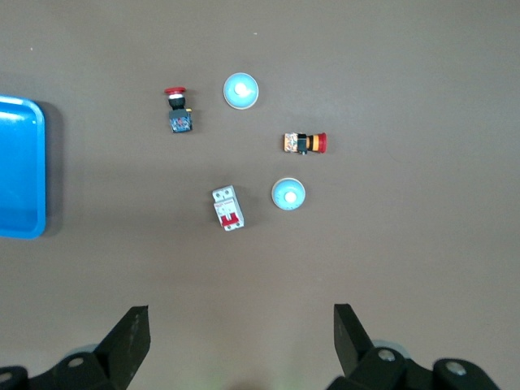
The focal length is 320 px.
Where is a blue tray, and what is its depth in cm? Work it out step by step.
Location: (23, 174)
Edge pixels: (23, 98), (23, 238)
Size in pixels = 238 - 98 = 140 px
Actual size ~ 26.3 cm
Depth = focal length * actual size / size in pixels = 320 * 26.3 / 140 = 60.1 cm
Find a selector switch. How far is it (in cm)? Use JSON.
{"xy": [305, 143], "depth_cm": 57.7}
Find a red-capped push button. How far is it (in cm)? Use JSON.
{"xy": [178, 112], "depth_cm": 56.2}
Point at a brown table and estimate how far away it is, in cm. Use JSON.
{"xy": [405, 72], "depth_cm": 57.9}
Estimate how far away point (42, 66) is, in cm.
57.1
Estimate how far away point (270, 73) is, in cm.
57.9
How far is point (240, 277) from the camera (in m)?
0.66
